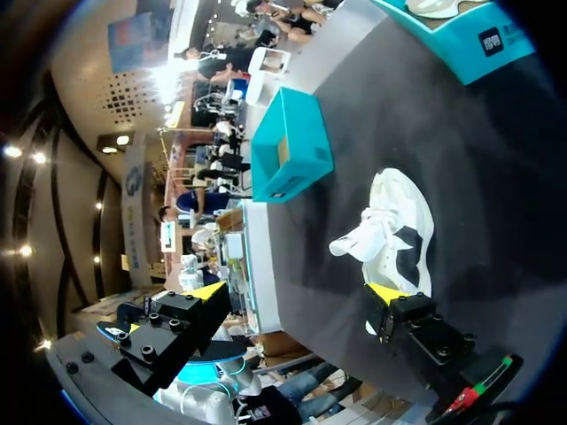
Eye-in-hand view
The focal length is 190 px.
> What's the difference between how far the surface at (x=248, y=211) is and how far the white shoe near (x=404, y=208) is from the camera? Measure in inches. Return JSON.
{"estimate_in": 46.1}
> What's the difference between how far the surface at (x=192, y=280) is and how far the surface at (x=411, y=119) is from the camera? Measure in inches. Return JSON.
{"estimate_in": 41.5}
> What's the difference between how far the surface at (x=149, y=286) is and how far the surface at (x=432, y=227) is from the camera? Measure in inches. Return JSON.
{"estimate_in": 187.3}
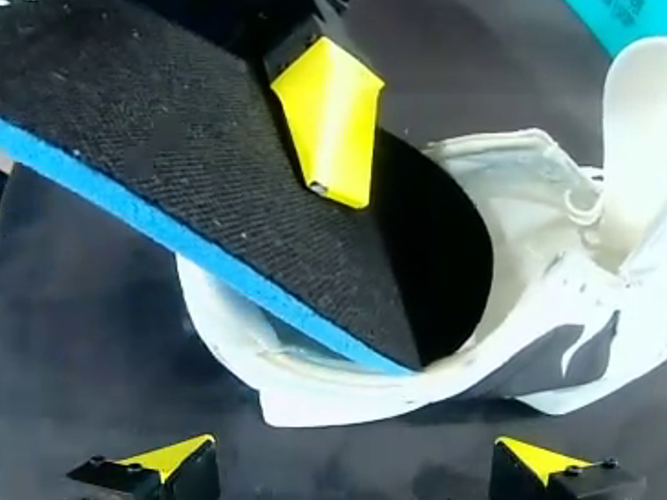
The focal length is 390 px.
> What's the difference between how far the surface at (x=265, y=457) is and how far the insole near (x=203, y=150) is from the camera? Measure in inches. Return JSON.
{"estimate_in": 4.7}
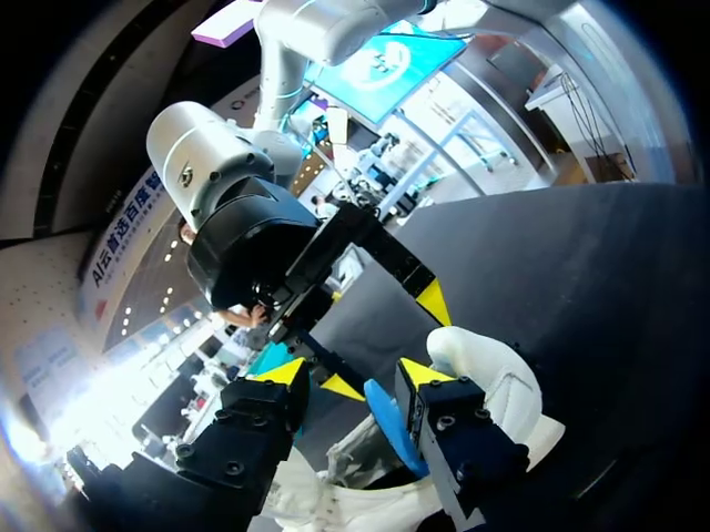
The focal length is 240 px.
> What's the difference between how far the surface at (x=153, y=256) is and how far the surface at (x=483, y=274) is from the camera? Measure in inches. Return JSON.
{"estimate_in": 185.7}
